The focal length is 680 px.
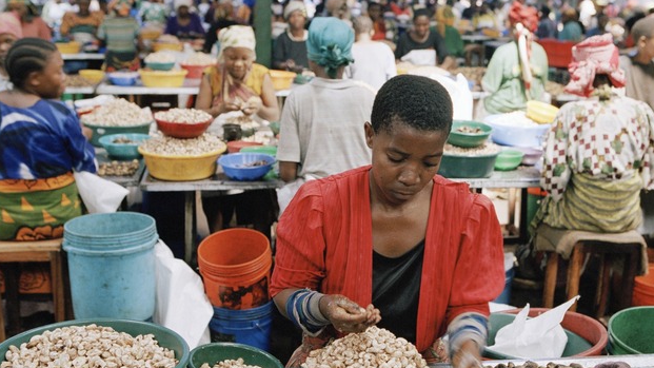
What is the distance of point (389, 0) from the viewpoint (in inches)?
955

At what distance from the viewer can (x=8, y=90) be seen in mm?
3705

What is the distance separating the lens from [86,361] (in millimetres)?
1850

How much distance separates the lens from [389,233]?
81.2 inches

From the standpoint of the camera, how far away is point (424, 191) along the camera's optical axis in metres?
2.08

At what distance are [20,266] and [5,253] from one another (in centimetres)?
21

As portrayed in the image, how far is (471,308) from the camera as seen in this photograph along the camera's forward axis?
207 centimetres

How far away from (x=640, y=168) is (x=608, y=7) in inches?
802

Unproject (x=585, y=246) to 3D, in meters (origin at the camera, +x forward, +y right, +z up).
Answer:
(4.39, 1.69, -0.41)

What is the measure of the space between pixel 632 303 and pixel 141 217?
321cm

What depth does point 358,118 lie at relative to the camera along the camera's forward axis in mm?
4035

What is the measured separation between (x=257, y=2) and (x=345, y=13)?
2542 mm

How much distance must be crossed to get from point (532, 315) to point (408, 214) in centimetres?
180

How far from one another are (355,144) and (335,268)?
2.04 metres

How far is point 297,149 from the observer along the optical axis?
4092 millimetres

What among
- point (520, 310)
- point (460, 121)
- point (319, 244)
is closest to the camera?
point (319, 244)

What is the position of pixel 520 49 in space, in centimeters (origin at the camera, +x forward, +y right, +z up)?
(661, 189, 132)

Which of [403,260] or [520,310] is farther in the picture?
[520,310]

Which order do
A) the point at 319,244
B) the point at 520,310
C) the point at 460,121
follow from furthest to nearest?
the point at 460,121 > the point at 520,310 > the point at 319,244

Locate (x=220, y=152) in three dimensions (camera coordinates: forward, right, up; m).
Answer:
(4.47, -0.69, 0.21)

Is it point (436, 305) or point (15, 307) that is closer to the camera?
point (436, 305)

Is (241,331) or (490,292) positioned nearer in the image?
(490,292)

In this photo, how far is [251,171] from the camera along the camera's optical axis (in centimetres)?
434
